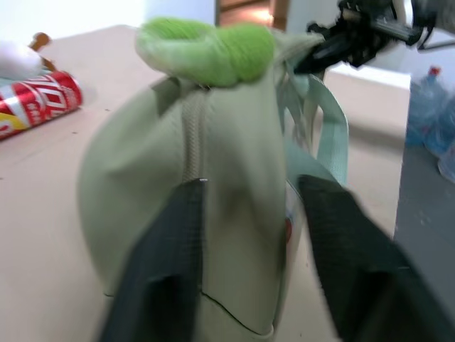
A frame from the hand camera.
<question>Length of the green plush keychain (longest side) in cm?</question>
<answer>Looks like 6.4 centimeters.</answer>
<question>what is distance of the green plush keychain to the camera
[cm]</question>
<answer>It's 12.0 centimeters away.</answer>
